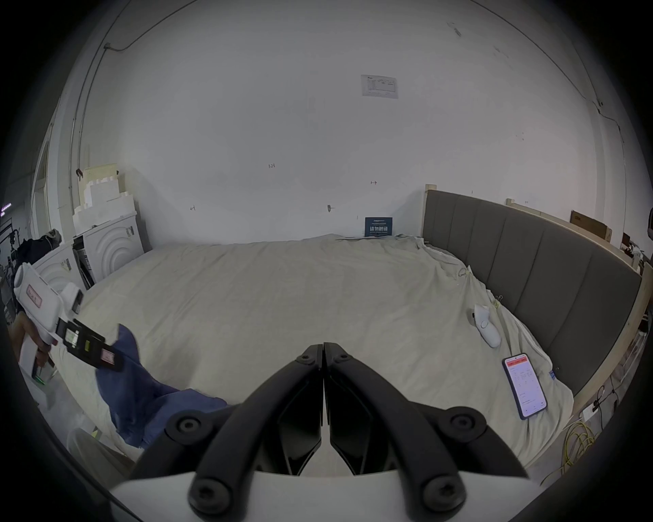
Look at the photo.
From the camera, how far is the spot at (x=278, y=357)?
approximately 38.5 cm
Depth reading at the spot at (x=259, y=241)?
approximately 123.7 cm
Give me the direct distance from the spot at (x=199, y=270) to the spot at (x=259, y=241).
approximately 51.3 cm
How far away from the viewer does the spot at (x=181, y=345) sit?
approximately 38.0 cm
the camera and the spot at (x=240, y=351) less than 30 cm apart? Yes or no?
no
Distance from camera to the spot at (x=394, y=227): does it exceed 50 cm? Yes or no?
yes
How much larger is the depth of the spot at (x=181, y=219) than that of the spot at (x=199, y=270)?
approximately 40.4 cm
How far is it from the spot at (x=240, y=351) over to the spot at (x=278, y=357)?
approximately 9.4 cm
